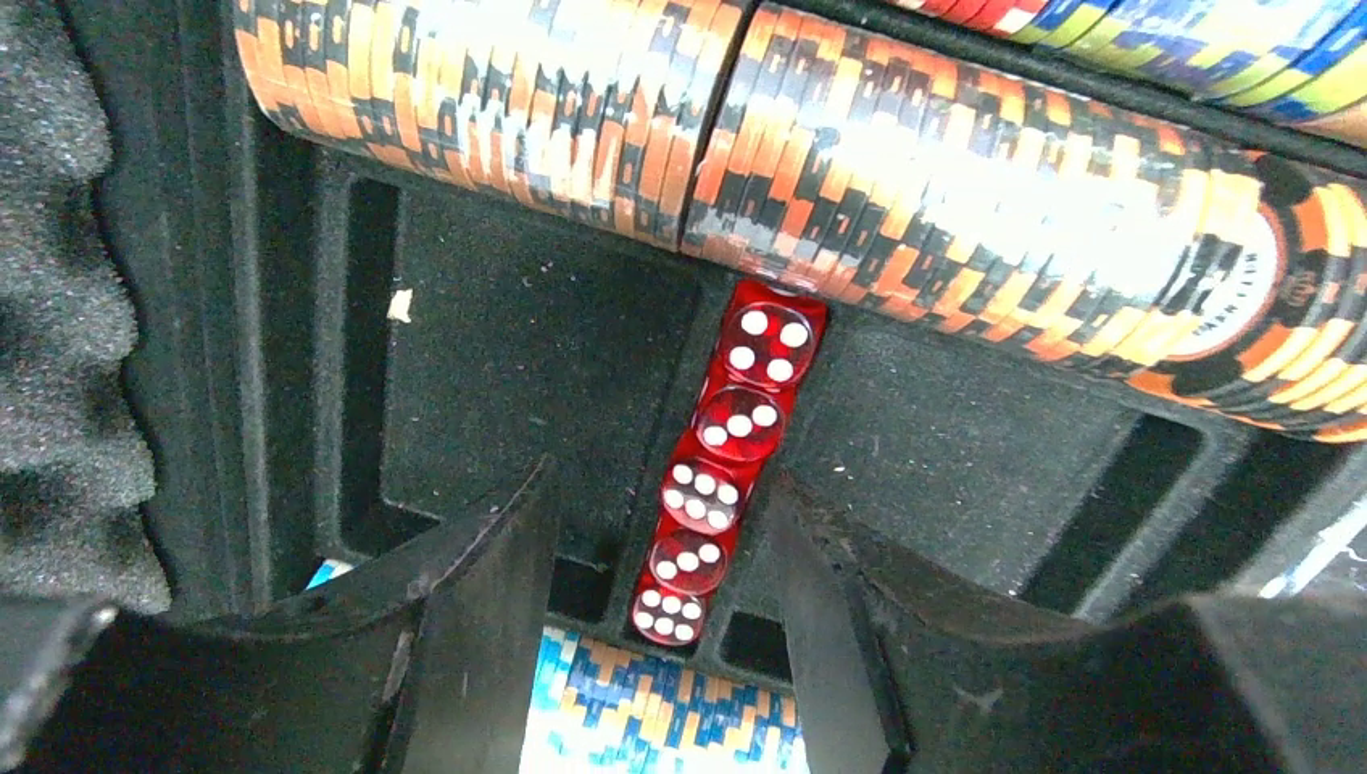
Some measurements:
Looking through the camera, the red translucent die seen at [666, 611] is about 16.4 cm away.
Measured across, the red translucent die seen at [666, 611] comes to 1.7 cm.
